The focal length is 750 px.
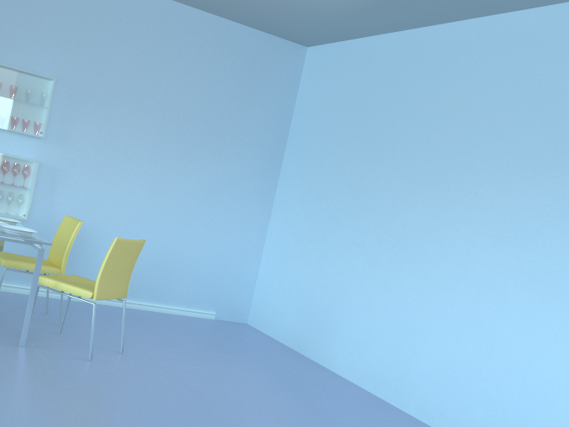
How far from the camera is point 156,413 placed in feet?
11.0

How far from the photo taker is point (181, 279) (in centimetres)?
625

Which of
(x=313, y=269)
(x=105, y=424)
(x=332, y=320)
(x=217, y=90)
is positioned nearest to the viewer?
(x=105, y=424)

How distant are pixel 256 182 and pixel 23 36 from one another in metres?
2.25

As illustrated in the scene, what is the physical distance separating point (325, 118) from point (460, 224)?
1971mm

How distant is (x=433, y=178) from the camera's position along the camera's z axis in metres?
4.77

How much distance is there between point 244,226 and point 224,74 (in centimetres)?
131

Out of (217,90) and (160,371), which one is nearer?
(160,371)

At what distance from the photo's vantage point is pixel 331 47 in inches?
248

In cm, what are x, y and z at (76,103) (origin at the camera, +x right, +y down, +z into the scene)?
(-160, -84, 566)

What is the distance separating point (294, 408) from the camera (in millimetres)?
4014

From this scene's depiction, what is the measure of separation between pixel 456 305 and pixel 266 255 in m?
2.50

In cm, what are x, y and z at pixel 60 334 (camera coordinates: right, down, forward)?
(-139, 75, 452)

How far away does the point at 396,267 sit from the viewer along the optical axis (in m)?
4.91

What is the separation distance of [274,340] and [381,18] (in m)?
2.62

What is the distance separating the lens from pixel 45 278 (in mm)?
4132

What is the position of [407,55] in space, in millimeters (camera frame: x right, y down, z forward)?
(861, -1116, 5377)

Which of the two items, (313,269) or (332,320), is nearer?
(332,320)

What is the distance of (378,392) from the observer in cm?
481

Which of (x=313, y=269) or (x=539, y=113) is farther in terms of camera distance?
(x=313, y=269)

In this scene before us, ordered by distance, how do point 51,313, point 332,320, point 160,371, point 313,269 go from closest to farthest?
point 160,371 < point 51,313 < point 332,320 < point 313,269

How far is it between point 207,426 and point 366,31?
348cm

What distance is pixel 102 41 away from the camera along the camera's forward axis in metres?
5.71
